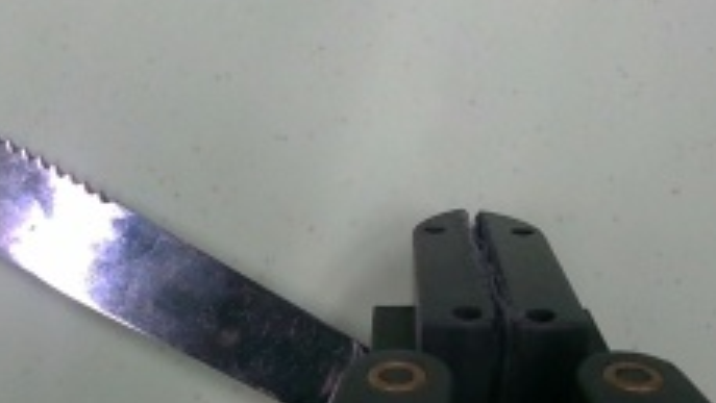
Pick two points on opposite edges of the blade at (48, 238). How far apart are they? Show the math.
Actual size ≈ 1.6 cm
Edges: (30, 270), (81, 181)
Size in the image = √((81 - 30)² + (270 - 181)²) = 103 px
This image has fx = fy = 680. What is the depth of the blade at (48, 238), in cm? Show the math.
Distance = focal length × actual size / size in the image = 680 × 1.6 / 103 = 10.6 cm
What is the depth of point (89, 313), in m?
0.103
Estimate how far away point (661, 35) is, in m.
0.122
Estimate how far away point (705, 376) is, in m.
0.119
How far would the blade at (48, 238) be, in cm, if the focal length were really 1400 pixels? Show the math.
Distance = focal length × actual size / size in the image = 1400 × 1.6 / 103 = 21.7 cm
